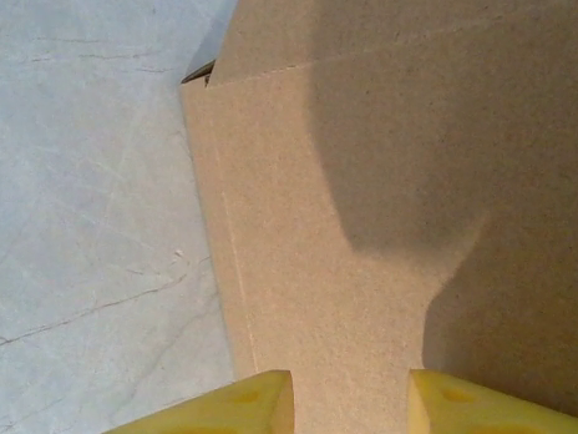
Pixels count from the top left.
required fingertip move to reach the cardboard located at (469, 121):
Right by 0.8 inches, then up by 2.0 inches, then forward by 0.4 inches
